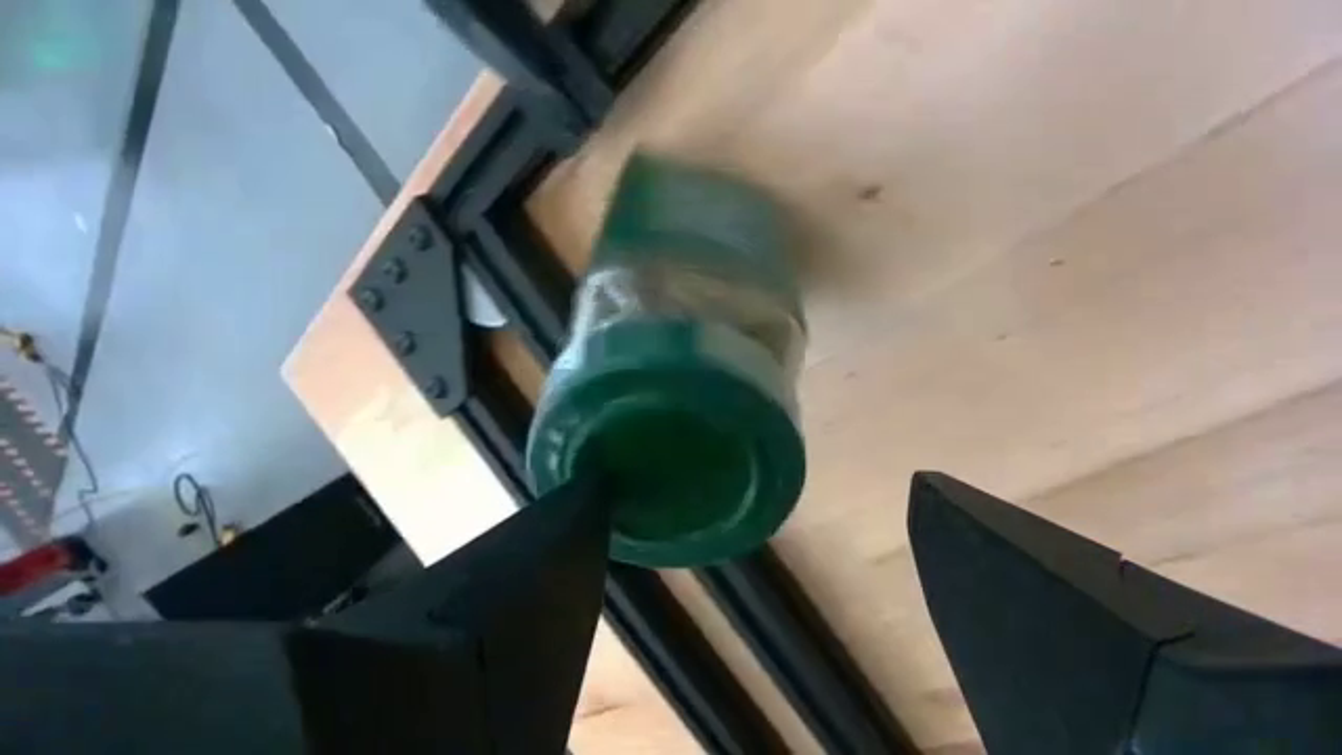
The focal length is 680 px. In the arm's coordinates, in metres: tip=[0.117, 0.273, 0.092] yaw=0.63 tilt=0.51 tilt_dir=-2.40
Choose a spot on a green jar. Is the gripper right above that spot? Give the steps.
Green jar: pixel (667, 399)
Going straight down, the gripper lands at: (740, 503)
Gap right in the picture ≈ -0.010 m
Gap up in the picture ≈ 0.018 m
Picture right, in the arm's axes = (cos(yaw), sin(yaw)) = (cos(0.63), sin(0.63)) = (0.808, 0.589)
Picture up, in the arm's axes = (-sin(yaw), cos(yaw)) = (-0.589, 0.808)
Move = gap right × picture right + gap up × picture up = -0.010 × (0.808, 0.589) + 0.018 × (-0.589, 0.808) = (-0.019, 0.009) m
New position = tip + move = (0.117, 0.273) + (-0.019, 0.009) = (0.098, 0.282) m
Length of the move = √((-0.019)² + 0.009²) = 0.021 m
Lined up (within 0.02 m)? 0.021 ≥ 0.02, so no
